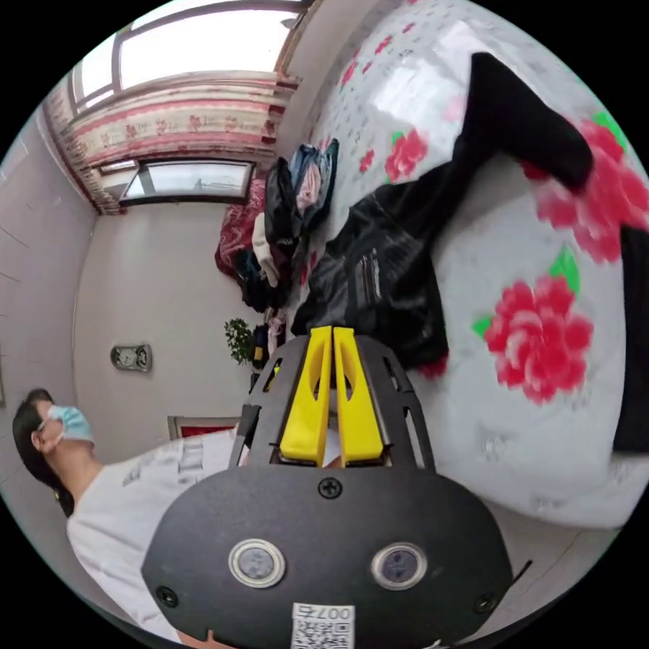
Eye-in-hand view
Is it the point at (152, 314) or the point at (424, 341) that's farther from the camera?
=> the point at (152, 314)
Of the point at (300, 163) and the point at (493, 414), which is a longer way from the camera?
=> the point at (300, 163)
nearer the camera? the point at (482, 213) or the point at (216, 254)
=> the point at (482, 213)
